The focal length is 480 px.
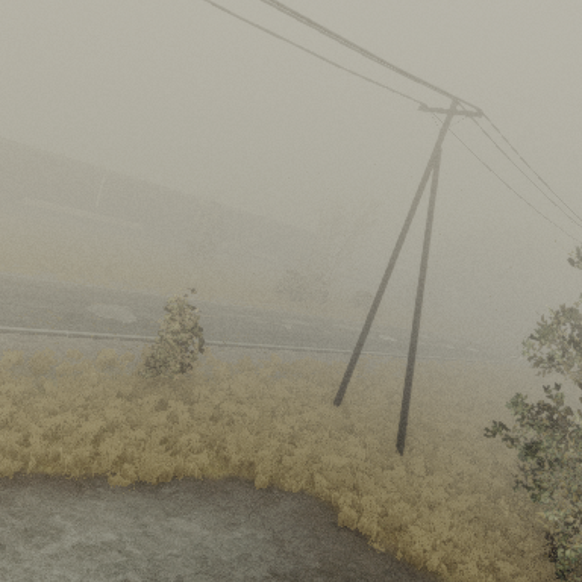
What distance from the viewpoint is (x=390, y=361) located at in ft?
96.2

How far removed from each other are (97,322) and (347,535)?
1353cm

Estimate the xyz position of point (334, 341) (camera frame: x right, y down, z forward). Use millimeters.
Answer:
(2722, 3142, 29384)

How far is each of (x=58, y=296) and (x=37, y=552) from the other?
14.9 m

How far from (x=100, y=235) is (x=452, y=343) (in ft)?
103

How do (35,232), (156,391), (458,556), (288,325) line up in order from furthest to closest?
1. (35,232)
2. (288,325)
3. (156,391)
4. (458,556)

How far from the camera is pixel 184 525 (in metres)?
10.7

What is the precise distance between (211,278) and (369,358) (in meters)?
15.1

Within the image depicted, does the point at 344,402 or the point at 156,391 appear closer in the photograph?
the point at 156,391

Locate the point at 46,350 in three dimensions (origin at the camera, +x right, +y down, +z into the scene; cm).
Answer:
(-764, 192, 1610)

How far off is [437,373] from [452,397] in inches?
117

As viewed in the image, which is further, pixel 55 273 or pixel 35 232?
pixel 35 232

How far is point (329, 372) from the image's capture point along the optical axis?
22651 millimetres

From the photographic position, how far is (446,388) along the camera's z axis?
26122 mm

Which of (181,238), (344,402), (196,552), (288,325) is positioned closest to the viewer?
(196,552)

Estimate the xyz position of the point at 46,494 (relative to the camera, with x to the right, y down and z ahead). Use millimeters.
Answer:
(-4974, 4208, 10474)

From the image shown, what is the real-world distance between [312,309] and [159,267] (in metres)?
11.9

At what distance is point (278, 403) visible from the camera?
17.4 metres

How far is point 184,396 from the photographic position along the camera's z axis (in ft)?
53.5

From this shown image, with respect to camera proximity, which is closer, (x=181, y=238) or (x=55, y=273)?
(x=55, y=273)
